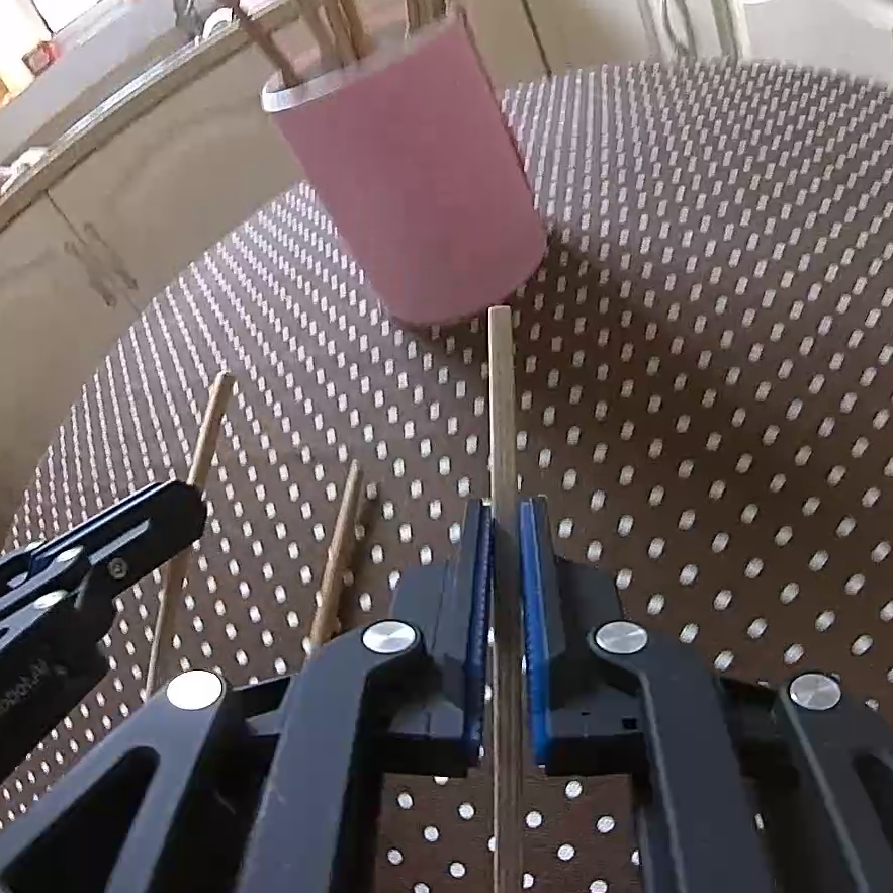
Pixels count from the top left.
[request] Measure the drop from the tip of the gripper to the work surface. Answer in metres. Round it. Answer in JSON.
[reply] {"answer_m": 0.05}
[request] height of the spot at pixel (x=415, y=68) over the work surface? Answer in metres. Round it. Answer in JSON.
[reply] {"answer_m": 0.10}
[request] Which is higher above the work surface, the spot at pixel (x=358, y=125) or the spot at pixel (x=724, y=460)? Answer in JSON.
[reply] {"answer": "spot at pixel (x=358, y=125)"}
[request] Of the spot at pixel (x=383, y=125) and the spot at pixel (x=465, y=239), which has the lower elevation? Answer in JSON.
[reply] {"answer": "spot at pixel (x=465, y=239)"}
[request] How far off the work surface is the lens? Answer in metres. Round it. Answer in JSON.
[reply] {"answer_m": 0.16}
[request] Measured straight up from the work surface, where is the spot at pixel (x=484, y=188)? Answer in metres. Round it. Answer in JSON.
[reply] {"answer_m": 0.05}
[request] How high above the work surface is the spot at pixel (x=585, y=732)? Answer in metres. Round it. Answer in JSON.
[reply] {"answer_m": 0.08}
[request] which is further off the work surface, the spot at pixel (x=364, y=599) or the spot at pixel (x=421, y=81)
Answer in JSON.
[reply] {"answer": "spot at pixel (x=421, y=81)"}
